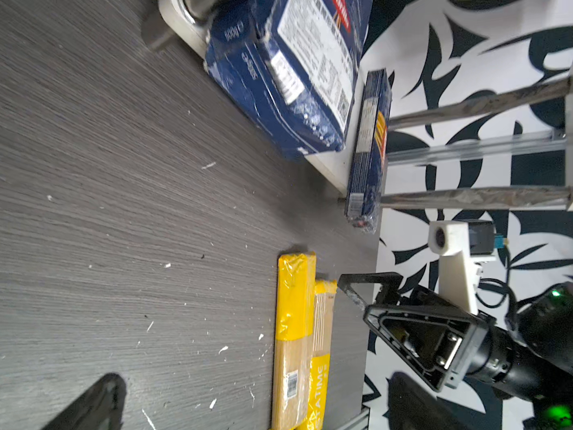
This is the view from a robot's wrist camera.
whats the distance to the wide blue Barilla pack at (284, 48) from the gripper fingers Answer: around 20.4 centimeters
